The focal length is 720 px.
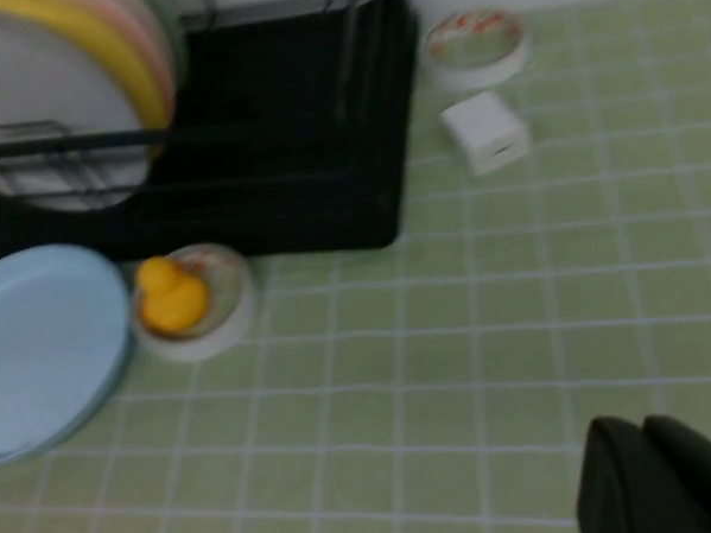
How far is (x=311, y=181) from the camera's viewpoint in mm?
480

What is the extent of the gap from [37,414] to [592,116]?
452 mm

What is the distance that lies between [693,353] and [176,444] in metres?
0.314

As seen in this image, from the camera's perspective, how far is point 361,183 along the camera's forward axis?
1.585 feet

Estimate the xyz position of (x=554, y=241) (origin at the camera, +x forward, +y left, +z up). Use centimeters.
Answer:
(47.6, -13.1, 1.6)

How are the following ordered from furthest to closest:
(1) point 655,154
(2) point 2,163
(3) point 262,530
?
(2) point 2,163 > (1) point 655,154 > (3) point 262,530

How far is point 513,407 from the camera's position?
1.351ft

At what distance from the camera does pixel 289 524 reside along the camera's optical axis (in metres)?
0.406

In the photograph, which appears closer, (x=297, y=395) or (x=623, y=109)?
(x=297, y=395)

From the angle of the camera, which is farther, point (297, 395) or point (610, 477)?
point (297, 395)

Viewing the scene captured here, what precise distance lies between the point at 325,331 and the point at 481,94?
244 millimetres

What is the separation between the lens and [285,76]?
0.650 meters

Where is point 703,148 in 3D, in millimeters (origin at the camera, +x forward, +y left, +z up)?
(493, -234, 79)

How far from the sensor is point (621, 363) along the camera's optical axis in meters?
0.411

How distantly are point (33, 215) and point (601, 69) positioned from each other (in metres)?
0.466

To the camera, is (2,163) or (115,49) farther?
(2,163)

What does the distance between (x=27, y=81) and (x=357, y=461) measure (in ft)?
1.182

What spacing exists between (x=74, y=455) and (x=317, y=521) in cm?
18.0

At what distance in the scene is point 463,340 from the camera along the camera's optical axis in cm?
44.8

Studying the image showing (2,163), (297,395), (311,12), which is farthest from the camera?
(311,12)

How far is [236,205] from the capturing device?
0.523 meters

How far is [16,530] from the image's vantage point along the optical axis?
453mm

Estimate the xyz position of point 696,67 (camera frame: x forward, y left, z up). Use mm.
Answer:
(543, -253, 148)
